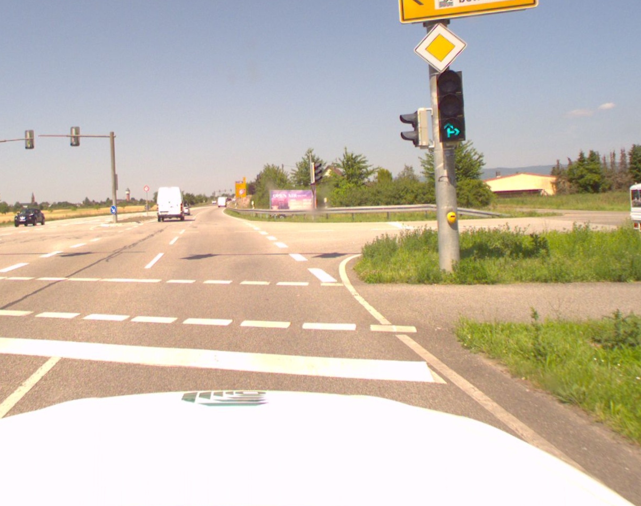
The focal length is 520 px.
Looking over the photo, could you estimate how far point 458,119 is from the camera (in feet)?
28.7

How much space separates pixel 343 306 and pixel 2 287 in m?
6.07

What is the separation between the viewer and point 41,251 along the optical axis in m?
15.0

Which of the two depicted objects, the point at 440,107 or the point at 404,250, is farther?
the point at 404,250

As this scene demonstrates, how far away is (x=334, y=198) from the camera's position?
159 feet

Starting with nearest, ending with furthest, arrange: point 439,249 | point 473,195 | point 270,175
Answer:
point 439,249 → point 473,195 → point 270,175

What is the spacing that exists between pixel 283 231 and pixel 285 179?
4358 cm

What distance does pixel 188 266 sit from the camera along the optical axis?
1111 centimetres

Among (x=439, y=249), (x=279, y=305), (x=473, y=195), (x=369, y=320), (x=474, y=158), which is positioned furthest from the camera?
(x=474, y=158)

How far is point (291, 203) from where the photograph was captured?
1515 inches

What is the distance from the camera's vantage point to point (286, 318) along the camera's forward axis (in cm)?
657

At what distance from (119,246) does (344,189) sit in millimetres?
32704

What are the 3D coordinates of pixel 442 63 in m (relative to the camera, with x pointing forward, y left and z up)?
(8.91, -1.96, 3.14)

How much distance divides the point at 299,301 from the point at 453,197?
33302 mm

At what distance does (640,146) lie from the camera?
288 ft

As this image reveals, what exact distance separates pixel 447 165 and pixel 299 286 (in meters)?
34.2

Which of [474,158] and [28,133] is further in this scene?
[474,158]

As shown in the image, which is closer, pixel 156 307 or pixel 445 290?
pixel 156 307

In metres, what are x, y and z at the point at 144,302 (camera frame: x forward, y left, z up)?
(7.39, 2.61, -0.73)

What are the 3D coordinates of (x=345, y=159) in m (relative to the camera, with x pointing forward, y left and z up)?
(48.29, -1.98, 8.55)

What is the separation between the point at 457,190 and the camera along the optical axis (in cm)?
3985

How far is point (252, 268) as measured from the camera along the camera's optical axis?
35.4ft

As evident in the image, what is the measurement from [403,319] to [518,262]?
576 centimetres
